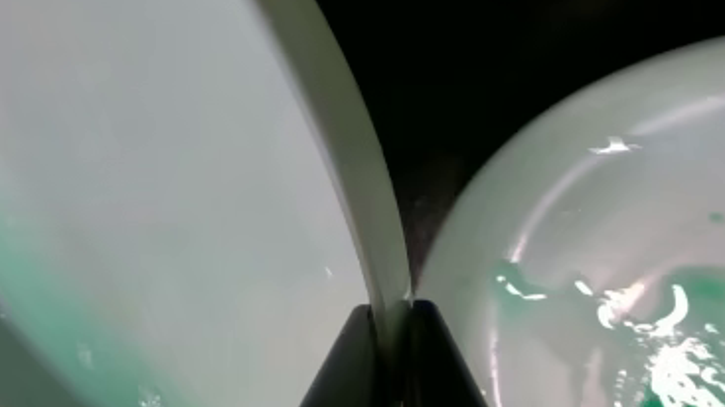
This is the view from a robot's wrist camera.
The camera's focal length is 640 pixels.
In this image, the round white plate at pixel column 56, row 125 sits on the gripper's left.
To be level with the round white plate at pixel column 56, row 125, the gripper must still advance 6 cm.
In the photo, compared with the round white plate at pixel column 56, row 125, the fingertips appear lower.
